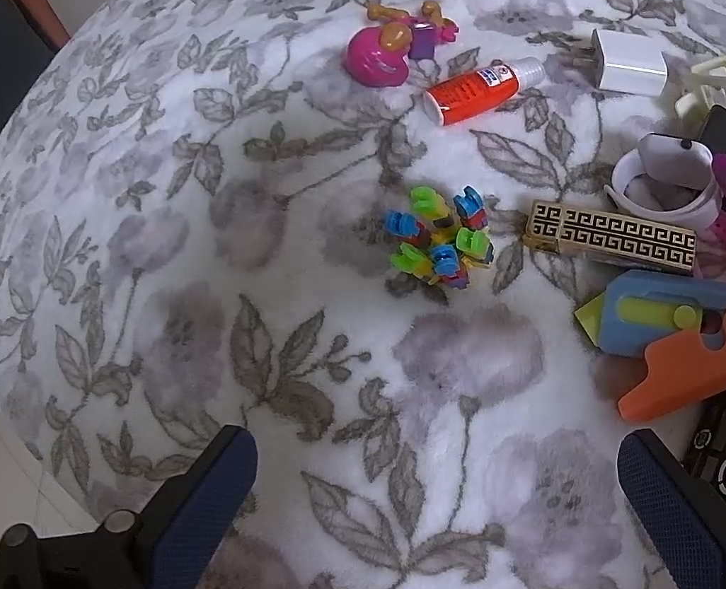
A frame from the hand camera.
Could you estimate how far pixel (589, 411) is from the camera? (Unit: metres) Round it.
Roughly 0.17 m.

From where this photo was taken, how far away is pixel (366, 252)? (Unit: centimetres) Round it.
The camera is 21 cm from pixel (366, 252).

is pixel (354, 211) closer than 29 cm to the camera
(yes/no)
Yes

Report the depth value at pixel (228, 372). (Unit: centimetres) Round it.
That's 21 cm.

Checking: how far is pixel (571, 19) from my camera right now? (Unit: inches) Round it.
Close to 10 in.

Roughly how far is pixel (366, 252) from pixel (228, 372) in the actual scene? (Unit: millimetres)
Somewhere around 92 mm.

